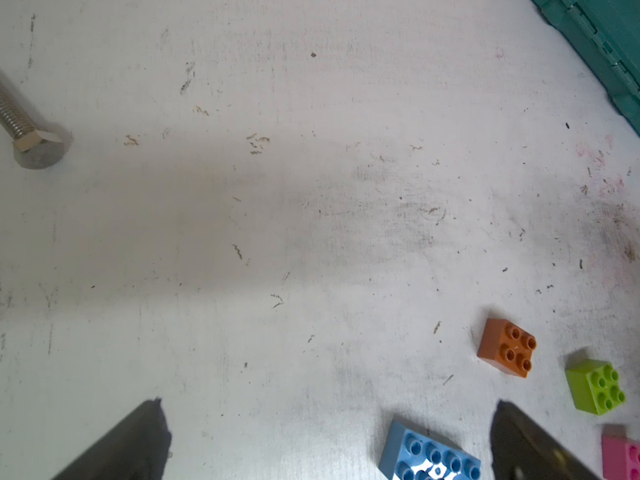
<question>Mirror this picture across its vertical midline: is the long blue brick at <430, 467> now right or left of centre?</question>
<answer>left</answer>
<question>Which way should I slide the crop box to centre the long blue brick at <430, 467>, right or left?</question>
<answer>right</answer>
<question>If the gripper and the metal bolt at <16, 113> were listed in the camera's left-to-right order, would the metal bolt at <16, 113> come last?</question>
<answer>no</answer>
